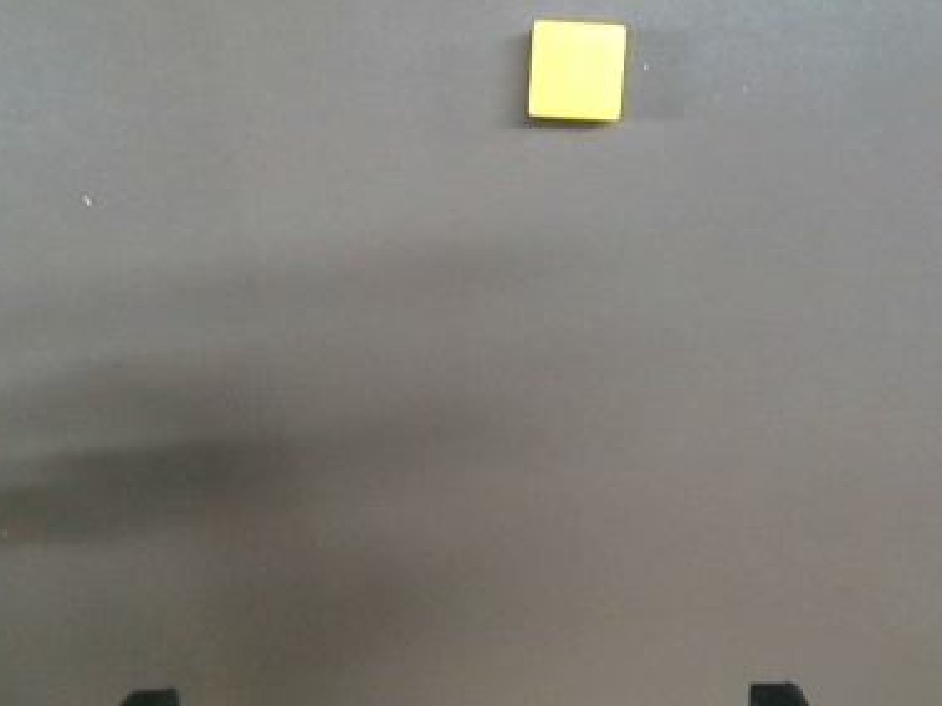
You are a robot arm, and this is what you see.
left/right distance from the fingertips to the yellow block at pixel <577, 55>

Right: 4.1 centimeters

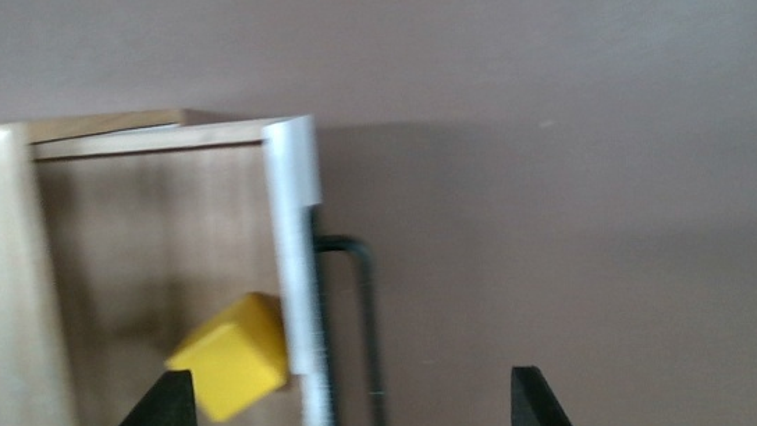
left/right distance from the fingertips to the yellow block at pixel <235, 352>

Left: 7.6 centimeters

